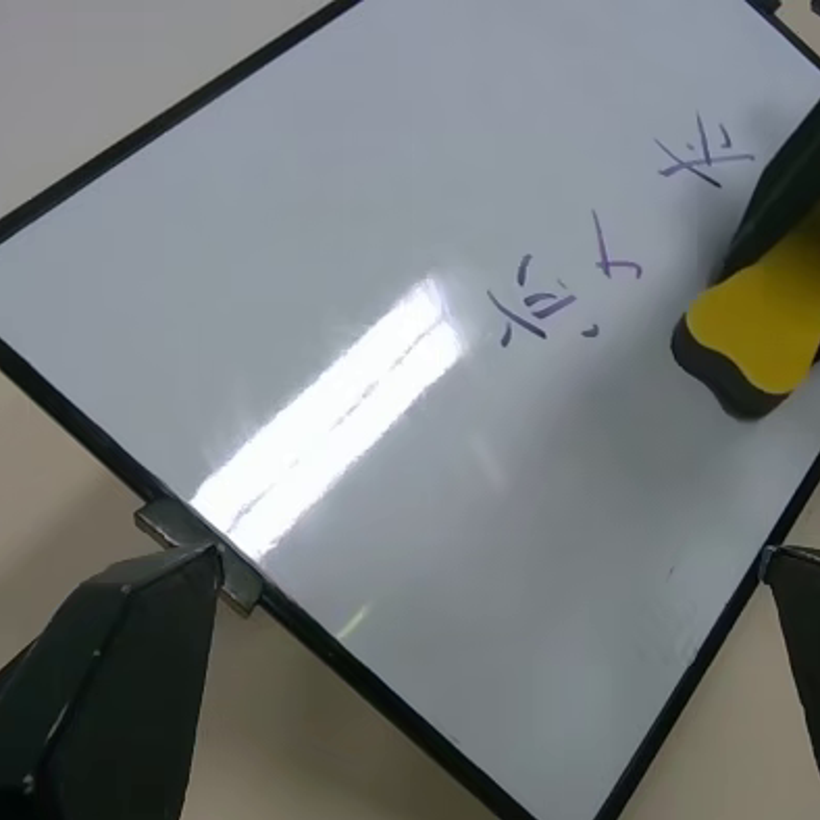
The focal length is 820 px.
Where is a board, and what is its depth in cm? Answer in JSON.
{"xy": [359, 306], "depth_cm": 19.6}
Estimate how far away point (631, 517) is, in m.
0.206
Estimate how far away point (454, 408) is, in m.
0.198
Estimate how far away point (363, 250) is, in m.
0.201
